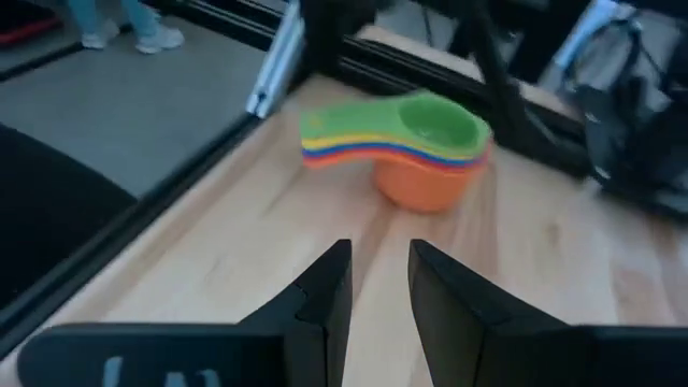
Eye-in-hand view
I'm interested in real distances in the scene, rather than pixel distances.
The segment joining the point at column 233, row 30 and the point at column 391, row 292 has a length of 0.355 m.
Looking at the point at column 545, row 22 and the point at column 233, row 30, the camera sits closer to the point at column 233, row 30.
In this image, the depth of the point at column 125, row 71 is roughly 1.628 m.
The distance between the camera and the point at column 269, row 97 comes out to 0.328 m.
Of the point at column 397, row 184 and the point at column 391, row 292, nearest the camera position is the point at column 391, row 292.
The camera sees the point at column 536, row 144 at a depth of 0.362 m.
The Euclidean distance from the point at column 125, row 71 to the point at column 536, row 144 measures 1.856 m.
